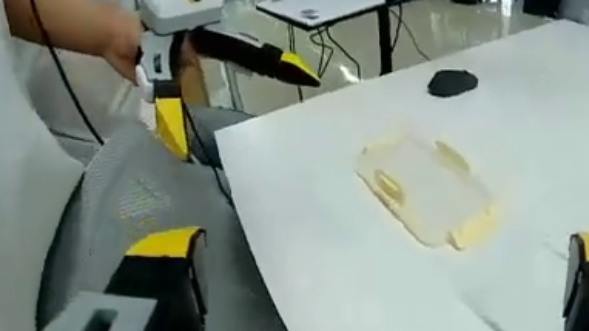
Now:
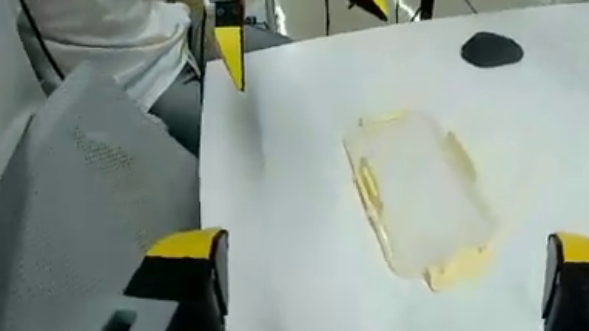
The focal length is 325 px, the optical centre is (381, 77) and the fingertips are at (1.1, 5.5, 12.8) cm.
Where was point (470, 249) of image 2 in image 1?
[479, 214]
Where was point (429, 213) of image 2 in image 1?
[438, 198]
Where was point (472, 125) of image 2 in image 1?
[454, 136]
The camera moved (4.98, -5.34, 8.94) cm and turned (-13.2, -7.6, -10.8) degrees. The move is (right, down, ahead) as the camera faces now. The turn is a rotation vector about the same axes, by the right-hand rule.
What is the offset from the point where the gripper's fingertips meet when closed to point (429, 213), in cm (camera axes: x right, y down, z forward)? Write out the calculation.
Same point in image 1: (438, 198)
Lens distortion: small
With the camera's turn undone = (438, 198) rotated by (13.2, 7.6, 10.8) degrees = (462, 133)
Shift in y = 133 - 213 = -80 px
Pixels from centre = 133 - 77 = 56 px
Depth = (focal length * move down - pixels from centre * move ahead) / shift = (325 * (-5.34) - 56 * 8.94) / (-80) = (-1735.5 - 500.64) / (-80) = -2236.14 / (-80) = 28.0 cm
Right of the camera ≈ 4.4 cm
Down from the camera ≈ 12.6 cm
From the fingertips = (right, down, depth) - fingertips = (4.4, 12.6, 28.0) - (1.1, 5.5, 12.8) = (3.3, 7.1, 15.2) cm
Would closing now pinch that exact spot? no
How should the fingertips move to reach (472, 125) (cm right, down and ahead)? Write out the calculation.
Same point in image 1: (454, 136)
Lens distortion: small
With the camera's turn undone = (454, 136) rotated by (13.2, 7.6, 10.8) degrees = (493, 79)
Shift in y = 79 - 125 = -46 px
Pixels from centre = 79 - 77 = 2 px
Depth = (focal length * move down - pixels from centre * move ahead) / shift = (325 * (-5.34) - 2 * 8.94) / (-46) = (-1735.5 - 17.88) / (-46) = -1753.38 / (-46) = 38.1 cm
Right of the camera ≈ 11.0 cm
Down from the camera ≈ 5.9 cm
From the fingertips = (right, down, depth) - fingertips = (11.0, 5.9, 38.1) - (1.1, 5.5, 12.8) = (9.9, 0.4, 25.3) cm
Would closing now pinch that exact spot? no
